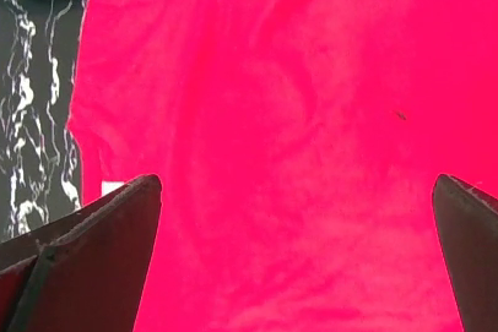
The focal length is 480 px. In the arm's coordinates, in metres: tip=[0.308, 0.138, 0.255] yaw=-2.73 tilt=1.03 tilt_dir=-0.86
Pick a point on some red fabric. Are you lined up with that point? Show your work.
Red fabric: pixel (485, 33)
Going straight down, the gripper lands at: (440, 175)
Offset right in the picture ≈ 0.036 m
Offset up in the picture ≈ 0.103 m
Picture right, in the arm's axes = (cos(yaw), sin(yaw)) = (cos(-2.73), sin(-2.73)) = (-0.916, -0.400)
Picture up, in the arm's axes = (-sin(yaw), cos(yaw)) = (0.400, -0.916)
Move = offset right × picture right + offset up × picture up = 0.036 × (-0.916, -0.400) + 0.103 × (0.400, -0.916) = (0.008, -0.109) m
Target = tip + move = (0.308, 0.138) + (0.008, -0.109) = (0.316, 0.029) m
Distance to move = √(0.008² + (-0.109)²) = 0.109 m
Lined up (within 0.02 m)? 0.109 ≥ 0.02, so no
